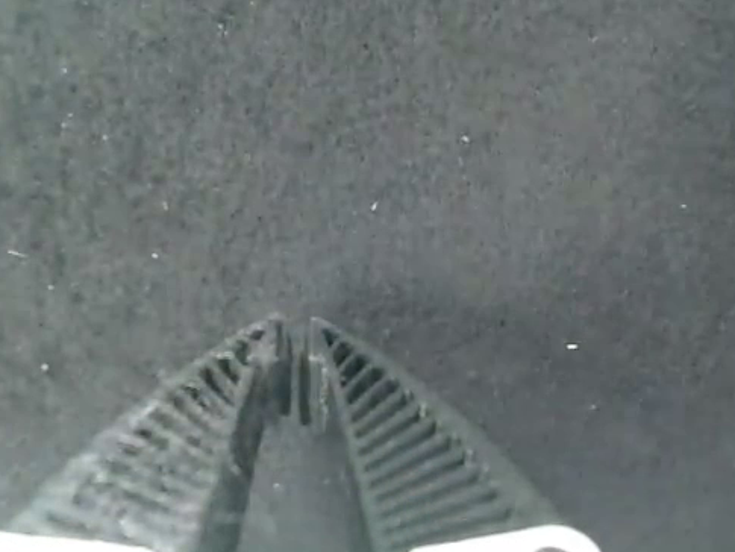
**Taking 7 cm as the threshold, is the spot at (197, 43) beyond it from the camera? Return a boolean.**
true

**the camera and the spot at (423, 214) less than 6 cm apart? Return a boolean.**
false

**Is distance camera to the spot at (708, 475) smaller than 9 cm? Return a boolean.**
false

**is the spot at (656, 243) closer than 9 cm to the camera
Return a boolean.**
false

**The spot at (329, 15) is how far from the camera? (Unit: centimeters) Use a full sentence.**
Looking through the camera, the spot at (329, 15) is about 13.6 cm away.

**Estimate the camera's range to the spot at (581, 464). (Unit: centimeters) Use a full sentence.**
Looking through the camera, the spot at (581, 464) is about 14.8 cm away.

